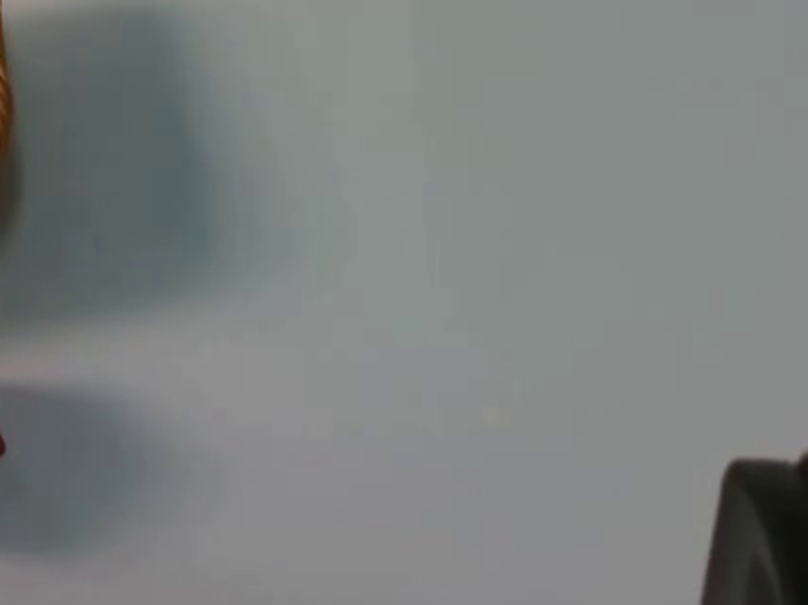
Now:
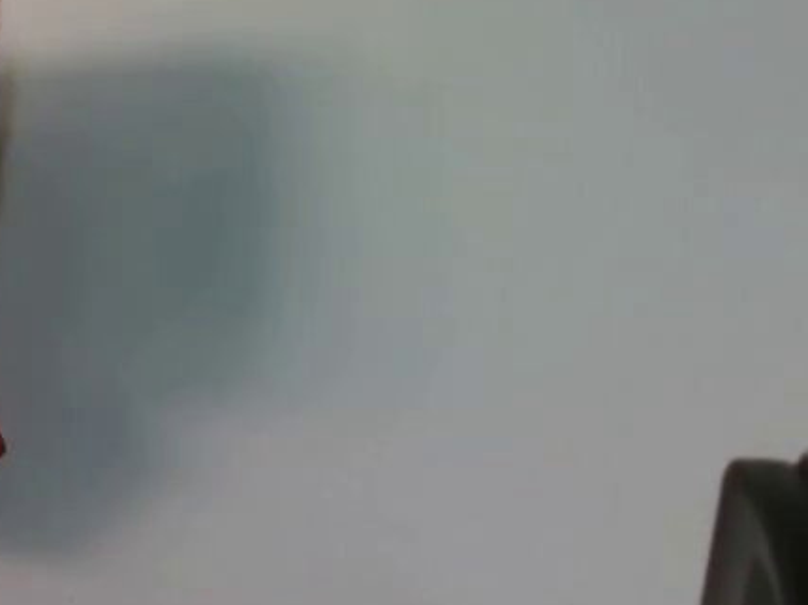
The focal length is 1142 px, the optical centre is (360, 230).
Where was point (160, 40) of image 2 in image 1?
[159, 39]
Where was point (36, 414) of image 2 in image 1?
[35, 413]
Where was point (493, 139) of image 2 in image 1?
[492, 139]
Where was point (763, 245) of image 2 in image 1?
[763, 245]
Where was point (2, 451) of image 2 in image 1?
[2, 451]
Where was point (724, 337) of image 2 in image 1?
[724, 337]
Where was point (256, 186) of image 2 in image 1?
[255, 186]
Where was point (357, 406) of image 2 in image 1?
[357, 406]
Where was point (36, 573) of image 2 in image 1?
[35, 573]
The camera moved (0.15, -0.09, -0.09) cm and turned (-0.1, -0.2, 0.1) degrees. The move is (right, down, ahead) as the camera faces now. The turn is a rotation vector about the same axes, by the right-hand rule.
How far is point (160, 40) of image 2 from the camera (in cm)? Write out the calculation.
In image 1: (159, 39)
Lens distortion: small
Without the rotation = (159, 39) rotated by (0.1, 0.2, -0.1) degrees = (163, 37)
Parallax in x = 163 - 160 = 3 px, too small to triangulate
Estimated depth: about 60.0 cm
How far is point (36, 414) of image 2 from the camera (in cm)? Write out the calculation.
In image 1: (35, 413)
Lens distortion: small
Without the rotation = (35, 413) rotated by (0.1, 0.2, -0.1) degrees = (40, 411)
Parallax in x = 40 - 36 = 4 px, too small to triangulate
Estimated depth: about 45.2 cm
